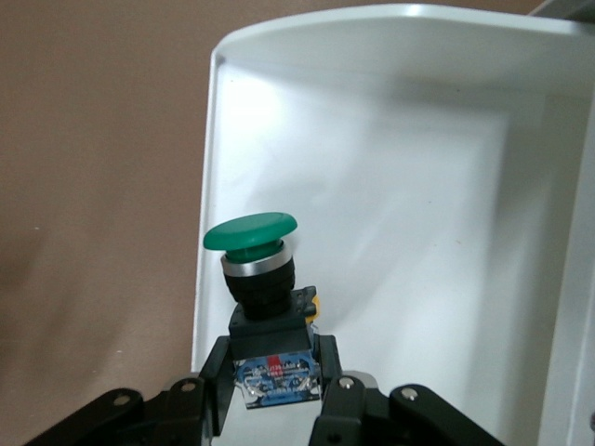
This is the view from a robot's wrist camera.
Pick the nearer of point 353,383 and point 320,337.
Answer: Of the two, point 353,383 and point 320,337, the one nearest the camera is point 353,383.
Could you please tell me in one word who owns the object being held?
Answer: Unknown
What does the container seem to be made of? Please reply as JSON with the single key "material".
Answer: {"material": "plastic"}
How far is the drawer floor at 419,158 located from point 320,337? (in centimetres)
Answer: The direct distance between the drawer floor at 419,158 and point 320,337 works out to 13.0cm.
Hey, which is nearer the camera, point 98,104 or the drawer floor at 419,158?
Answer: In the depth comparison of point 98,104 and the drawer floor at 419,158, the closer one is the drawer floor at 419,158.
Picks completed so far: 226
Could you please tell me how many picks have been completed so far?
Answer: 226 picks
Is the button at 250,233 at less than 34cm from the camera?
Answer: Yep
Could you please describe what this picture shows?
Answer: A black gripper is holding a push button with a round green cap over a white bin, next to a plain brown surface.
